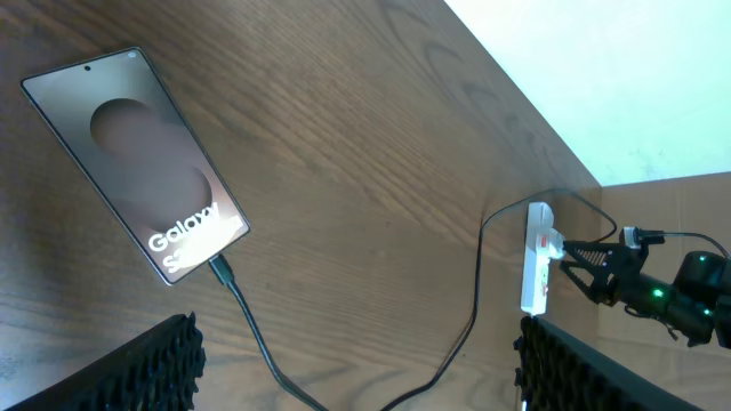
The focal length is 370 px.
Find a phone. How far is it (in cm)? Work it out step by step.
Location: (103, 102)
Endpoints: (94, 185), (184, 121)
Size in pixels = sqrt((184 - 94)**2 + (185 - 121)**2) = 110 px
Physical size ~ 7.9 cm
Distance = focal length * physical size / size in pixels = 370 * 7.9 / 110 = 26.6 cm
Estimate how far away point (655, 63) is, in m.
0.62
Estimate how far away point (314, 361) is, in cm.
36.5
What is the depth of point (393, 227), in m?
0.46
